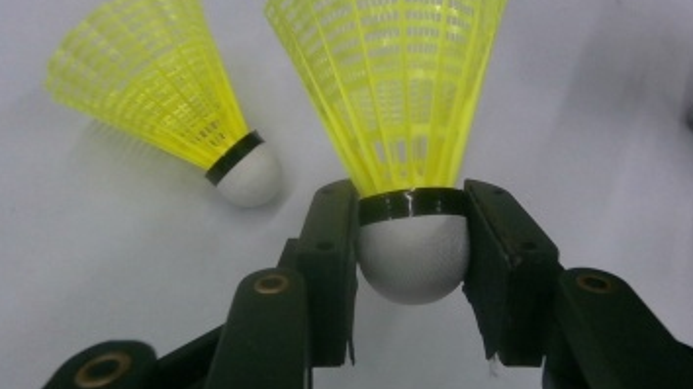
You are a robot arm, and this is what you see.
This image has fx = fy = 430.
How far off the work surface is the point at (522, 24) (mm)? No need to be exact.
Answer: It's 0 mm up.
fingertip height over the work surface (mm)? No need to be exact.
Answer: The tips are 72 mm up.
